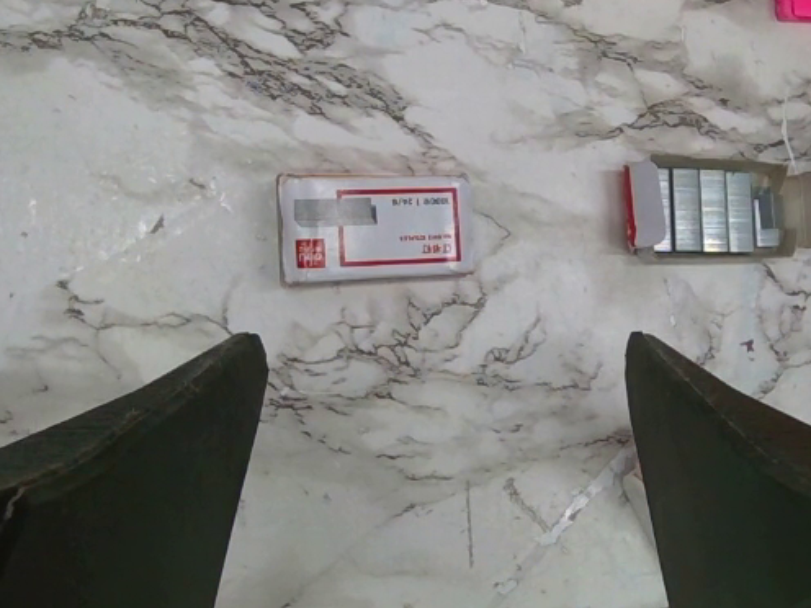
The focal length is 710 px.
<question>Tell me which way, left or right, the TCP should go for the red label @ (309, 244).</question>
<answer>left</answer>
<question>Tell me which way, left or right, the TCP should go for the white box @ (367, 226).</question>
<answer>left</answer>
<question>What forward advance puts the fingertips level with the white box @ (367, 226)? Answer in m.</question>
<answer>0.088 m</answer>
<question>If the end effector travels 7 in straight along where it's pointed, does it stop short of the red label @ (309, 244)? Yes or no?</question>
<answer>no</answer>
